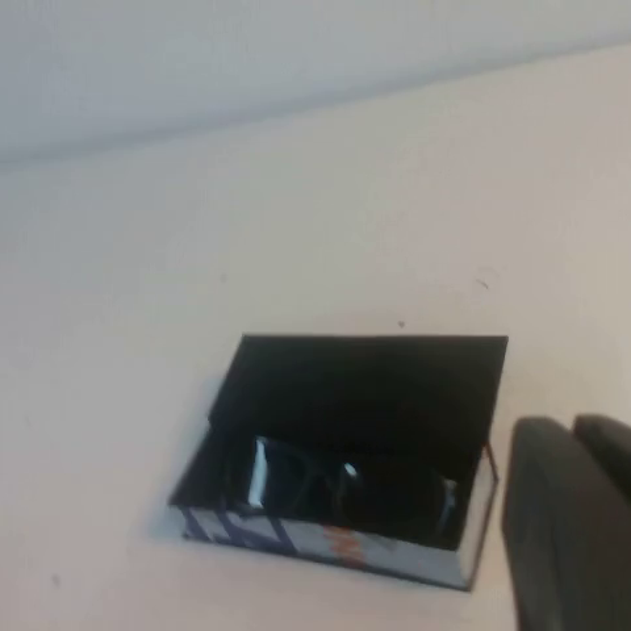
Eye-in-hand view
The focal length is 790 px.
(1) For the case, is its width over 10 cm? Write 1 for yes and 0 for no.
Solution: 1
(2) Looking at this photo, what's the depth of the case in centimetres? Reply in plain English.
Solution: That's 41.2 cm.
